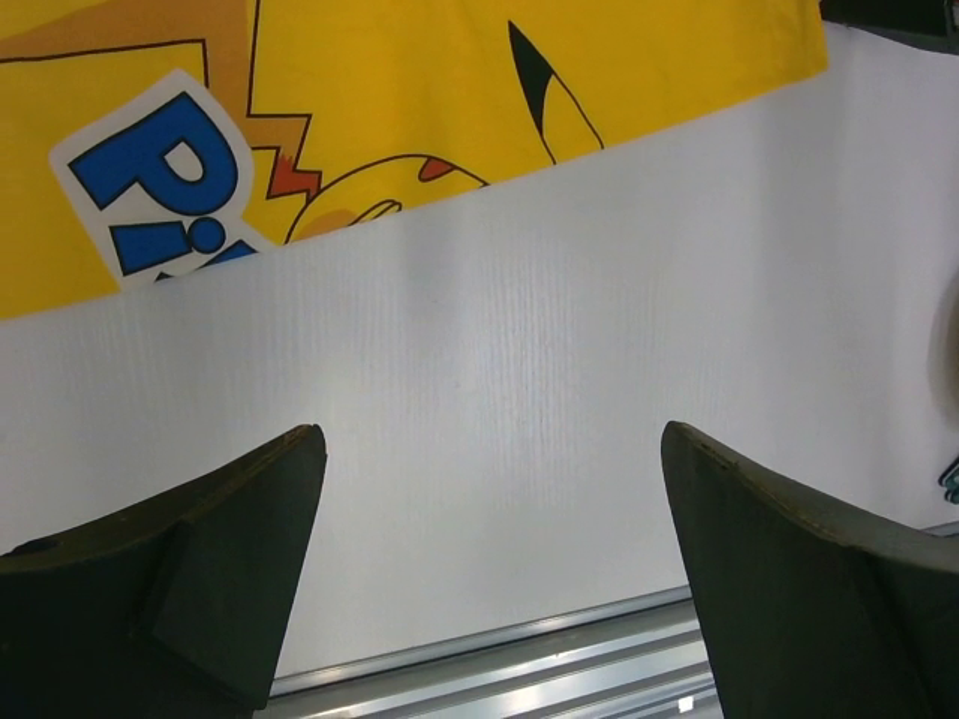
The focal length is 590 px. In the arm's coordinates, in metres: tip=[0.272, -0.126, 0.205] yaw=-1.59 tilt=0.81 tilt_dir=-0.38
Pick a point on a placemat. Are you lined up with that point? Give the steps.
Placemat: at (451, 90)
Spot straight below the gripper: (376, 353)
Offset right in the image ~ 0.042 m
Offset up in the image ~ 0.141 m
Image right, in the arm's axes = (cos(yaw), sin(yaw)) = (cos(-1.59), sin(-1.59)) = (-0.019, -1.000)
Image up, in the arm's axes = (-sin(yaw), cos(yaw)) = (1.000, -0.019)
Move = offset right * image right + offset up * image up = 0.042 * (-0.019, -1.000) + 0.141 * (1.000, -0.019) = (0.140, -0.045) m
Target = tip + move = (0.272, -0.126) + (0.140, -0.045) = (0.412, -0.171) m
Distance to move = sqrt(0.140**2 + (-0.045)**2) = 0.147 m
Lined up (within 0.02 m)? 0.147 >= 0.02, so no
